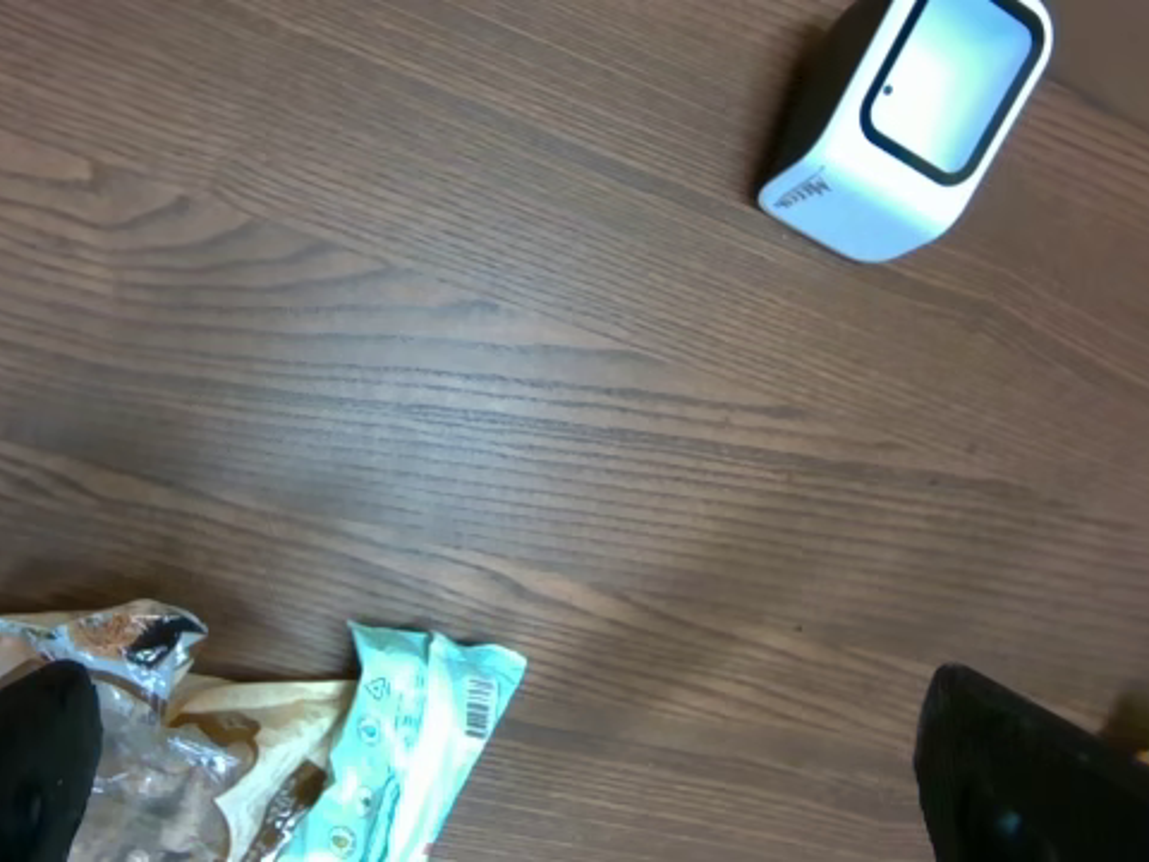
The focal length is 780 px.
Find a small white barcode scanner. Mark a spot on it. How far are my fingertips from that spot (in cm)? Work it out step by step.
Where the fingertips would meet: pixel (490, 708), depth ≈ 9.5 cm
Small white barcode scanner: pixel (922, 70), depth ≈ 36.4 cm
Forward = object depth - fingertip depth = 36.4 - 9.5 = 26.9 cm
Right of the fingertips ≈ 20.2 cm
Down from the fingertips ≈ -20.5 cm
Total distance = √(forward² + right² + down²) = √(26.9² + 20.2² + (-20.5)²) = 39.4 cm
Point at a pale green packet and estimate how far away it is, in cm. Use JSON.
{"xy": [434, 686], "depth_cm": 32.2}
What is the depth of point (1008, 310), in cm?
47.7
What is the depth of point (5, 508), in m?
0.317
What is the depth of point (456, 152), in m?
0.376
